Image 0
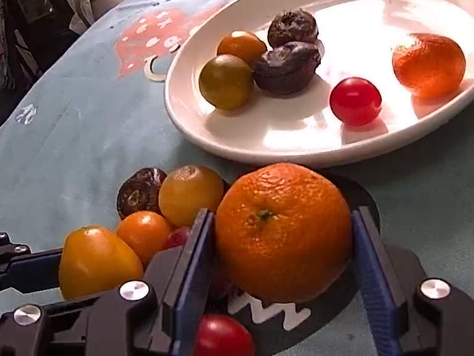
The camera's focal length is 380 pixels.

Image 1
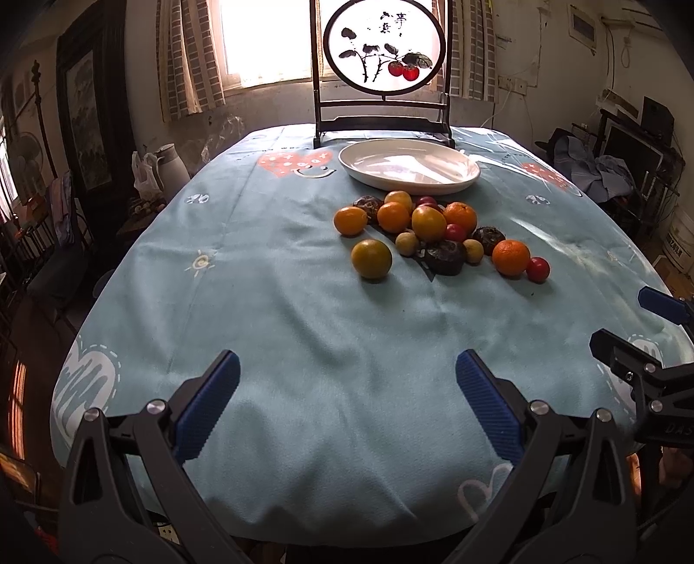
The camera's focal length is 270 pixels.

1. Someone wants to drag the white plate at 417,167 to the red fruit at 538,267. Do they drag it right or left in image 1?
Right
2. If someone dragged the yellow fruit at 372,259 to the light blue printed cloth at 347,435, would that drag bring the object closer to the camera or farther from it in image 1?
Closer
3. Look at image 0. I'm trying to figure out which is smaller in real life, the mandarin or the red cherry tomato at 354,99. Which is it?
The red cherry tomato
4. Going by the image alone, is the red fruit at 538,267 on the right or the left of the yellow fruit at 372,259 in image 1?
Right
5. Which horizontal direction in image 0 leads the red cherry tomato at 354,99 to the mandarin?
Left
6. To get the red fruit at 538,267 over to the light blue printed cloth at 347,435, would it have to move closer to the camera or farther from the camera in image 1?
Closer
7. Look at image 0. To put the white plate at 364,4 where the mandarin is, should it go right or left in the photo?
Left
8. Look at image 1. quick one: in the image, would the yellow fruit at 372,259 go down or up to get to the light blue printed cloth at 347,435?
Down
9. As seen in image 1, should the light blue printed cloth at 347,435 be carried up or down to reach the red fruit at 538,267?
Up
